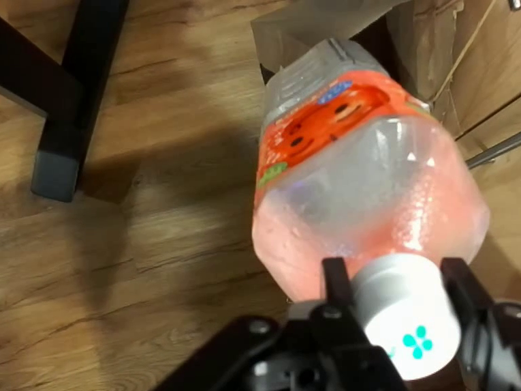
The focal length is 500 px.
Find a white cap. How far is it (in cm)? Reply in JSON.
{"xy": [404, 312], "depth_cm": 14.6}
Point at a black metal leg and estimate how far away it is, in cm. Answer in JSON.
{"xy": [84, 38], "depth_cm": 93.6}
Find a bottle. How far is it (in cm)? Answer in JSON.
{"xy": [368, 198], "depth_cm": 18.0}
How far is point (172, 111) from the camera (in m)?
1.017
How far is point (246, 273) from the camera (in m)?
1.023
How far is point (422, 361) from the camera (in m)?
0.150
